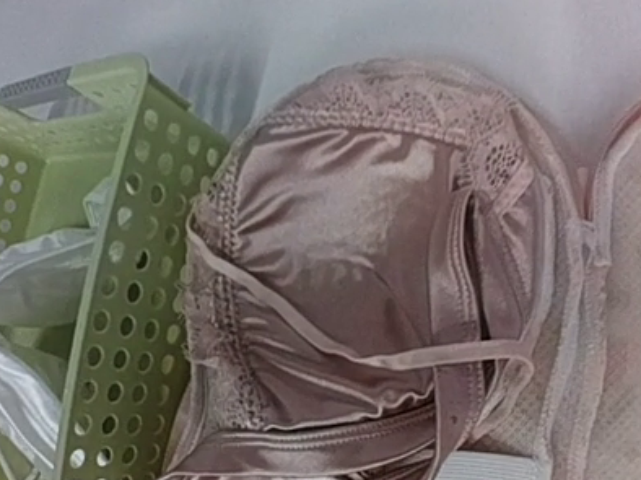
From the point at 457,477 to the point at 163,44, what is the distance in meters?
0.323

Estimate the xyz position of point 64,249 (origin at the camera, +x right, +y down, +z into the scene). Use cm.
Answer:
(-11.6, 0.4, 23.5)

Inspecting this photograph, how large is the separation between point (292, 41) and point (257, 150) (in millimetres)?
103

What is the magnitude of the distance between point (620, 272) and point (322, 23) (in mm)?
201

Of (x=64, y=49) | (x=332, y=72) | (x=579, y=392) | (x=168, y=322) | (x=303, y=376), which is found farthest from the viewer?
(x=64, y=49)

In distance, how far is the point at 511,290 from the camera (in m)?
0.180

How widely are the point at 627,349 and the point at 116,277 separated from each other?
0.202 metres

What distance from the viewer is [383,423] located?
187mm

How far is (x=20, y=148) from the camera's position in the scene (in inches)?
14.15

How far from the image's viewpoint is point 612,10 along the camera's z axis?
217mm

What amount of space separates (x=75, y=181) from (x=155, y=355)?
0.176 m

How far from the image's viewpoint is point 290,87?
11.53 inches

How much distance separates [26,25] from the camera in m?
0.497

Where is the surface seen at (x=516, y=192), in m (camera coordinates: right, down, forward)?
(0.069, -0.017, 0.189)

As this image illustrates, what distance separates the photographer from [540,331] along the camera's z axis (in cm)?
17.9

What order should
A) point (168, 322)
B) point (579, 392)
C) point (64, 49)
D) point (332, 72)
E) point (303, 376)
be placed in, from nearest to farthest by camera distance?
point (579, 392)
point (303, 376)
point (332, 72)
point (168, 322)
point (64, 49)

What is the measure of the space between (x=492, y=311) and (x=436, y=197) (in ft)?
0.154

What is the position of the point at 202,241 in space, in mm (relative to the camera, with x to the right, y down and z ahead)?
(-49, 1, 229)

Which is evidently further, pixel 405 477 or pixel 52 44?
pixel 52 44

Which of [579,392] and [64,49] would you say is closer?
[579,392]

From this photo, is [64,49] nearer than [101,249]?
No

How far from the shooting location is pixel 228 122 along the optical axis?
308 millimetres

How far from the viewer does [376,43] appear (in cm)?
27.3
